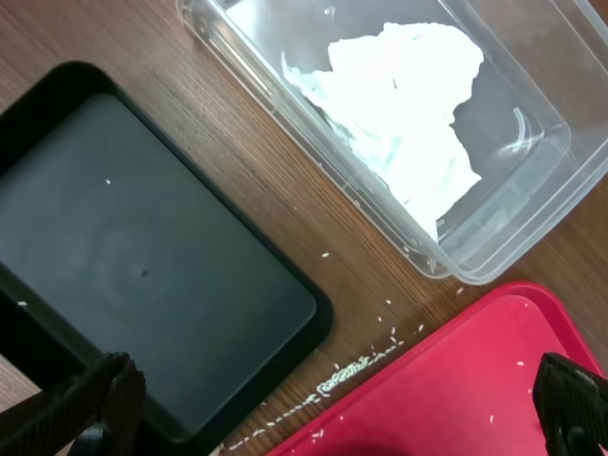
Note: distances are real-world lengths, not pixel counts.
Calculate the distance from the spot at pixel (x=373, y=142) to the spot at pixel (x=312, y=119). ~6.0 cm
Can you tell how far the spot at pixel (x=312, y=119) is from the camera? ~29.4 cm
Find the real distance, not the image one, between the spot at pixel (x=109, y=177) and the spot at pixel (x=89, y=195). ~2.1 cm
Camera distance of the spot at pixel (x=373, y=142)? ~32.6 cm
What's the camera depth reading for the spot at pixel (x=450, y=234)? ~34.7 cm
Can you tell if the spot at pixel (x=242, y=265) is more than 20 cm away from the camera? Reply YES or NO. YES
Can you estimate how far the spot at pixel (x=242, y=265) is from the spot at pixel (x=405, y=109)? ~18.3 cm
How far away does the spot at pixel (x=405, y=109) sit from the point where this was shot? ~32.7 cm
